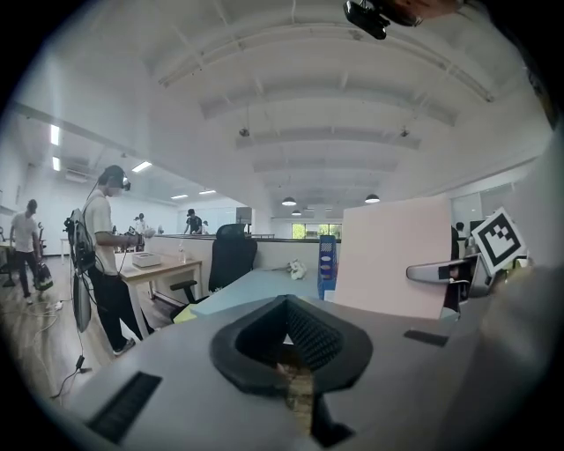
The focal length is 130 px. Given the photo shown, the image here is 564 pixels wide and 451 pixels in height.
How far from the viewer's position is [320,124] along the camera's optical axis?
8.884 feet

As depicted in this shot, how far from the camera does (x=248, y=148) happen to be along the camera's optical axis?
3.62 meters

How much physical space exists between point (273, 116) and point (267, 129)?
496 millimetres

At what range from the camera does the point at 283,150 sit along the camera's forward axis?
370.8 cm

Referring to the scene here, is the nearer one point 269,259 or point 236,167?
point 269,259

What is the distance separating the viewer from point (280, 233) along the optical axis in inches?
270.33

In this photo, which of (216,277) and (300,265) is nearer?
(300,265)

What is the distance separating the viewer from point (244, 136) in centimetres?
214.8

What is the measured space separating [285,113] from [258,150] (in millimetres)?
1568

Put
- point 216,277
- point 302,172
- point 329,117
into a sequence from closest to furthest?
point 216,277 < point 329,117 < point 302,172

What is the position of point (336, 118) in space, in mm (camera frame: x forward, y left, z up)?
(2431, -1184, 2475)

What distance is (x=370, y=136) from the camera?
278.2cm

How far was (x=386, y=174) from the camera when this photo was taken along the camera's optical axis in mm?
4038

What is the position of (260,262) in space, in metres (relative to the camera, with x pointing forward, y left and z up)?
(1.190, 0.219, -0.336)

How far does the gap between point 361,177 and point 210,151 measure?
5.00 metres

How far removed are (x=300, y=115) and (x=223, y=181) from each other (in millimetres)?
2641

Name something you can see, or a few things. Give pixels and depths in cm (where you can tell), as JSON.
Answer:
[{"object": "folder", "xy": [393, 255]}, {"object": "file holder", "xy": [327, 264], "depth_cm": 72.1}]

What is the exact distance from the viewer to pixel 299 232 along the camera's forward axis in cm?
654.9
